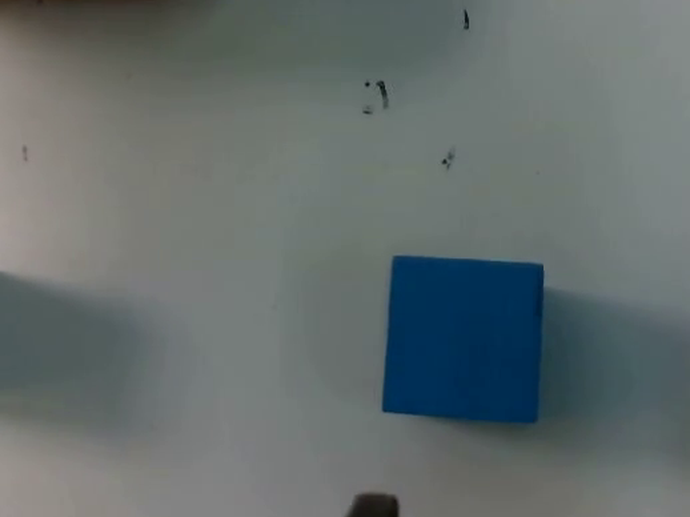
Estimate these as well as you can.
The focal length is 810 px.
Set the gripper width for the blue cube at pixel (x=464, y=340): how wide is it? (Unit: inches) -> 1.9in.
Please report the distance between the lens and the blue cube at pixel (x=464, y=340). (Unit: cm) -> 25.6cm.
